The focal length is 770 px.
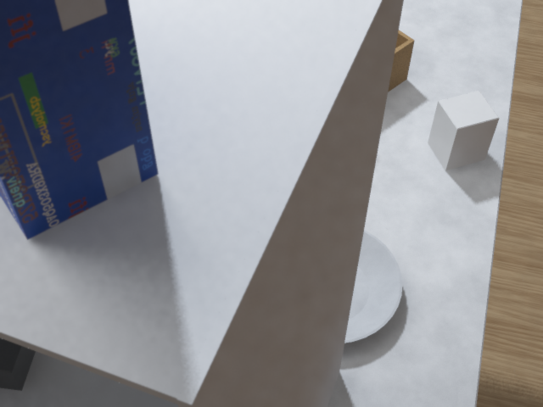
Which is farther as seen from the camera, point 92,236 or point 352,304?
point 352,304

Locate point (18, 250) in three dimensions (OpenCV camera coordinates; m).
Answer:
(-0.095, 0.018, 0.290)

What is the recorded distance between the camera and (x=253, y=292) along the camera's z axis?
0.964ft

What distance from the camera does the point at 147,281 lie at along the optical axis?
0.926 ft

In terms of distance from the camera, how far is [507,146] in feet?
7.384

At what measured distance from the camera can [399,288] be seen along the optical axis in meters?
0.901

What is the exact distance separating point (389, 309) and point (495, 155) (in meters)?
0.308

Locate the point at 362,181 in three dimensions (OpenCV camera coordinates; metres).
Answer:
(0.063, -0.016, 0.533)

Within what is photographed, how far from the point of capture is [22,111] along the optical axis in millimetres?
249

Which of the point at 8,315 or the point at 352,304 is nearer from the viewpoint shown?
the point at 8,315

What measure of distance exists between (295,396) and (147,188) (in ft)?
0.874

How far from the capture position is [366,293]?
919mm

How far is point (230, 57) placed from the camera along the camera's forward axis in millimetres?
357

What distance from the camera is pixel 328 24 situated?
37.2 cm

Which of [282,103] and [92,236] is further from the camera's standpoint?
[282,103]

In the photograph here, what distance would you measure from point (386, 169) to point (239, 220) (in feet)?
2.509

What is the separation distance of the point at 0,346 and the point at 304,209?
0.964ft

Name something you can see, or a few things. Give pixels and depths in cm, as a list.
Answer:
- block (462,130): 98.2 cm
